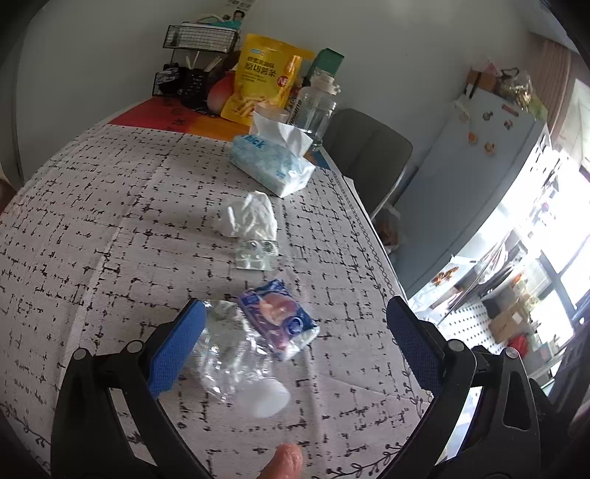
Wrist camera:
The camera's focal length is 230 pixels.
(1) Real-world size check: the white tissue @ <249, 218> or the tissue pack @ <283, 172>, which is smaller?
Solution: the white tissue
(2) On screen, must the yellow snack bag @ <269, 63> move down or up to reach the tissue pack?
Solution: down
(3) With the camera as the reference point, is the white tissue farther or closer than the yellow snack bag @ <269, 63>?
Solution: closer
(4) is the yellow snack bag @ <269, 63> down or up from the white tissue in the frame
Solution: up
